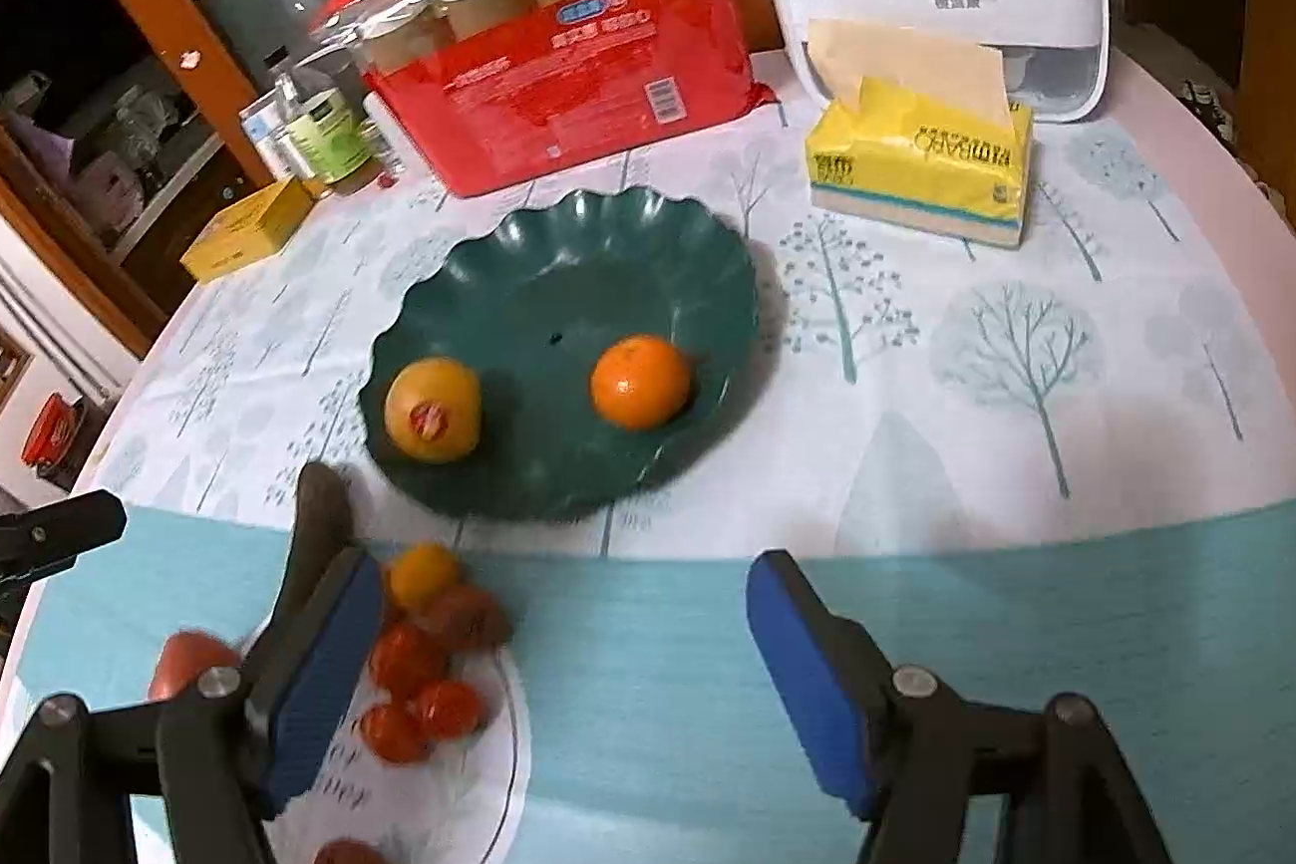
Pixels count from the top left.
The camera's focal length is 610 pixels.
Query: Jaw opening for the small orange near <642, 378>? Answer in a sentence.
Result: The real-world width of the small orange near <642, 378> is close to 1.8in.
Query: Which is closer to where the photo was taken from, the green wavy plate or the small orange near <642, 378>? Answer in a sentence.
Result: Measured from the camera, the closer of the green wavy plate and the small orange near <642, 378> is the small orange.
